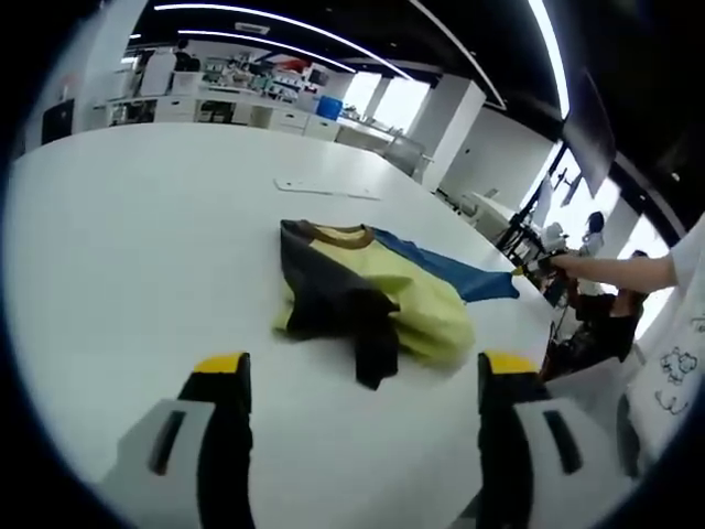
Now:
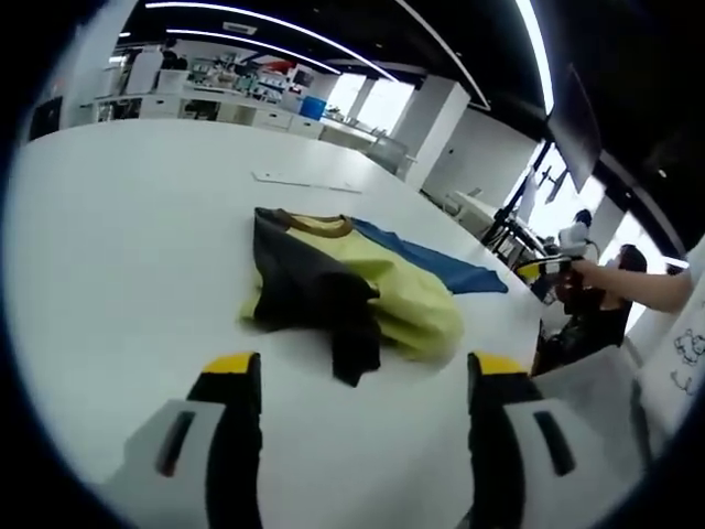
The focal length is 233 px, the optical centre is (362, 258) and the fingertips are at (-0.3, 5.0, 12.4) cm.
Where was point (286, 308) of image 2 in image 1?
[314, 319]
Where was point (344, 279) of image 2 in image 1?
[367, 294]
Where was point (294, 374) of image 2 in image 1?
[320, 380]
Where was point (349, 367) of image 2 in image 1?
[370, 373]
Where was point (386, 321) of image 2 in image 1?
[404, 332]
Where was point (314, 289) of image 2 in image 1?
[340, 303]
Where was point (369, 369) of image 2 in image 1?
[388, 375]
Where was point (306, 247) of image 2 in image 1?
[331, 261]
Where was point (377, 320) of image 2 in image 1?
[396, 330]
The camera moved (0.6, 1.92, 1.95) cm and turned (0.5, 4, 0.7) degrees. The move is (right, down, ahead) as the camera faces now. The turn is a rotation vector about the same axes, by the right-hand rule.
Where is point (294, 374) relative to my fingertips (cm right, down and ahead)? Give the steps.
Same point in image 1: (320, 380)
Lens distortion: too large to triangulate
Estimated depth: about 16.5 cm
Right of the camera: about -5.4 cm
Down from the camera: about 9.3 cm
Offset = (right, down, depth) - fingertips = (-5.4, 9.3, 16.5) - (-0.3, 5.0, 12.4) = (-5.1, 4.3, 4.1) cm
Between the fingers? no
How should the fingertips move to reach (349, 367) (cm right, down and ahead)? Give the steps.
Same point in image 1: (370, 373)
Lens distortion: small
With the camera's turn undone = (370, 373) rotated by (-0.5, -4, -0.7) degrees = (355, 376)
Disparity in y = 376 - 367 = 9 px, too small to triangulate
Estimated depth: about 18.9 cm
Right of the camera: about -1.1 cm
Down from the camera: about 9.6 cm
Offset = (right, down, depth) - fingertips = (-1.1, 9.6, 18.9) - (-0.3, 5.0, 12.4) = (-0.8, 4.6, 6.5) cm
Between the fingers? no
